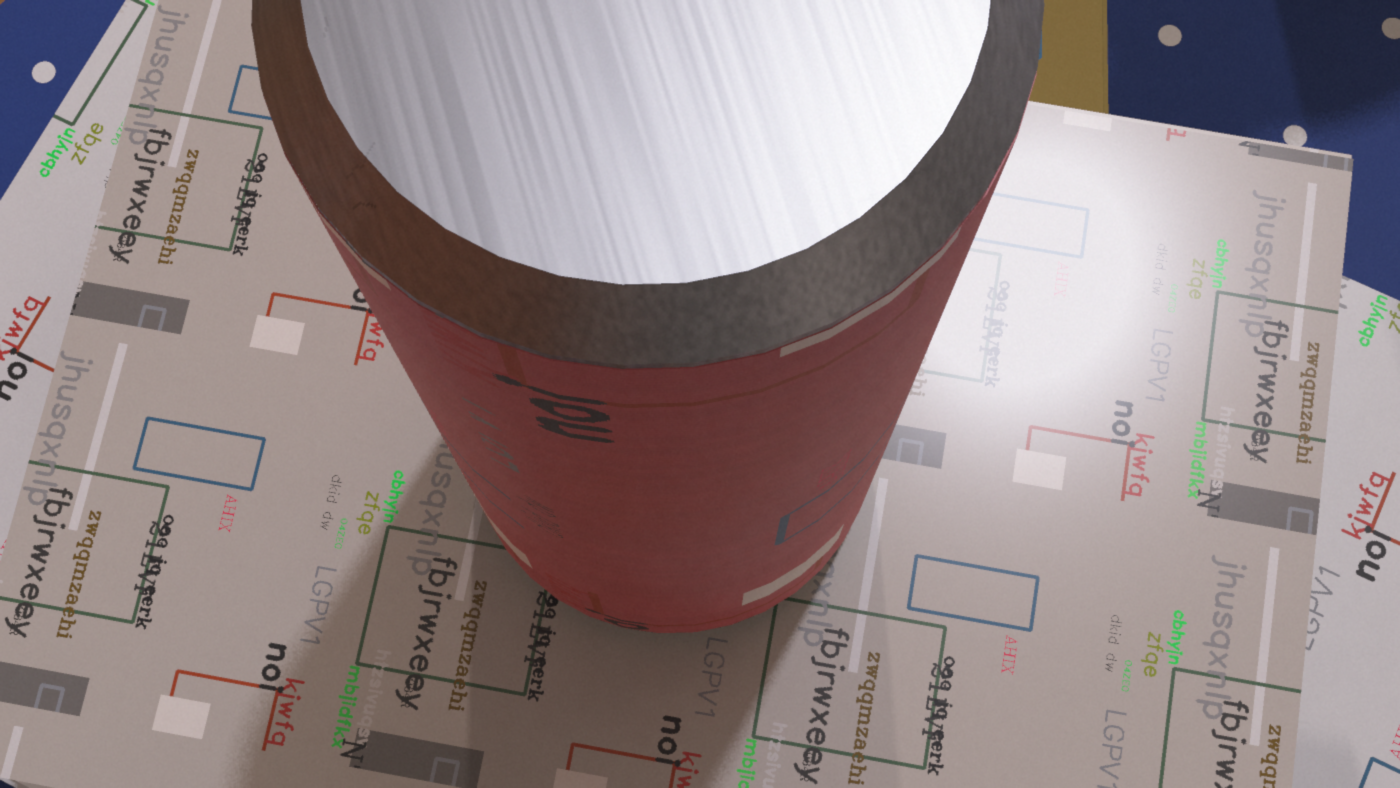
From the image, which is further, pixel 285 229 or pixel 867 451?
pixel 285 229

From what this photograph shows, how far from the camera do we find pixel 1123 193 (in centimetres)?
26.0

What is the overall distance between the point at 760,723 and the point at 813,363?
12.3 cm

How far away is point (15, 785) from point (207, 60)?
11.6 cm

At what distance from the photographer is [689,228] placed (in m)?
0.116

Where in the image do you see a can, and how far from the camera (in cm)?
[655,256], 11.6 cm

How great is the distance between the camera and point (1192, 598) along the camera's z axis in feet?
0.804

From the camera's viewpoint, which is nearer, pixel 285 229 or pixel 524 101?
pixel 524 101

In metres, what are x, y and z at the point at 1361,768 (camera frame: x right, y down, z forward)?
(0.102, 0.058, 0.289)

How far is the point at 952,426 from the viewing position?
251mm

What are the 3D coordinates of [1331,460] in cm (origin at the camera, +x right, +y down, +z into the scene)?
(10.2, 1.1, 30.2)

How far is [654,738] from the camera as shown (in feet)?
0.788

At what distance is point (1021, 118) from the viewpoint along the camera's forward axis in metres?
0.122

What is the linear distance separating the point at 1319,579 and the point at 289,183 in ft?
0.559

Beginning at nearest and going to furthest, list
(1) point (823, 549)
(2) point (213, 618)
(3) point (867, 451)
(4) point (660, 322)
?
1. (4) point (660, 322)
2. (3) point (867, 451)
3. (1) point (823, 549)
4. (2) point (213, 618)

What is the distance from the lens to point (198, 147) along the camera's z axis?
0.261m

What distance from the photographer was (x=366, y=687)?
242 millimetres

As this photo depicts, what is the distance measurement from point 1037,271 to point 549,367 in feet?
0.485
